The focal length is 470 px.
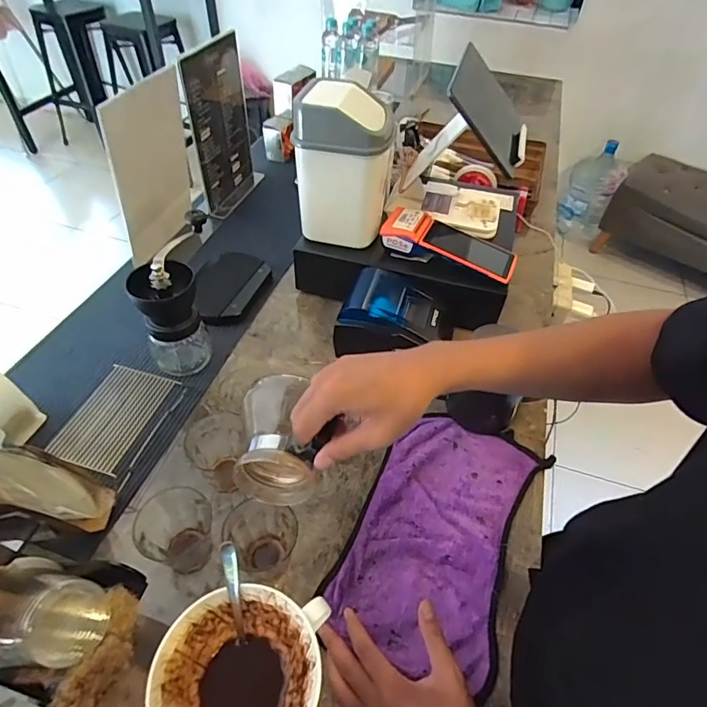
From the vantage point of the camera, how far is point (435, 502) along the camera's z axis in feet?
1.936

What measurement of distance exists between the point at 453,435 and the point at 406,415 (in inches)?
11.91

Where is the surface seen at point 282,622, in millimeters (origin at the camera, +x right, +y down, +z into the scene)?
(-54, 205, 355)

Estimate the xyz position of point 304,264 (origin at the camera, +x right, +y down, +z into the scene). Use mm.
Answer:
(-84, -154, 808)

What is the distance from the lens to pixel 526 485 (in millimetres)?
614

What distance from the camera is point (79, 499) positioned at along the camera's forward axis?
543 mm

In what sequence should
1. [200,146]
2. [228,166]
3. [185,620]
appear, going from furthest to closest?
[228,166], [200,146], [185,620]

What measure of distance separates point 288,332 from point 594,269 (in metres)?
2.311

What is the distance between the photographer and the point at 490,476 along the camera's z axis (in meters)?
0.619

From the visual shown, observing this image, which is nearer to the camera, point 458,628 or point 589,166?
point 458,628

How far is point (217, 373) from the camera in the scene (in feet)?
2.415

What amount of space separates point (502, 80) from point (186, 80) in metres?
1.269

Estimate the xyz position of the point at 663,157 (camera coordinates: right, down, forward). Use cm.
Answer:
(152.5, -96.3, 229.5)

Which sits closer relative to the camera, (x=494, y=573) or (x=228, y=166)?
(x=494, y=573)

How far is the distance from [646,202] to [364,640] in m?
2.484

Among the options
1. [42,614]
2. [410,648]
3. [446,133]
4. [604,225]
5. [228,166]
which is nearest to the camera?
[42,614]

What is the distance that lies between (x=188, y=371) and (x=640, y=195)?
2370 millimetres

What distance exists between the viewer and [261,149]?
1.180m

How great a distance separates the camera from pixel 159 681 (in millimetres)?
317

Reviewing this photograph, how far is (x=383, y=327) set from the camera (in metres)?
0.684

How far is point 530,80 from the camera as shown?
1.617 m

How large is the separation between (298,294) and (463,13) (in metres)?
2.261

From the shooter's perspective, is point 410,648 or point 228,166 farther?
point 228,166
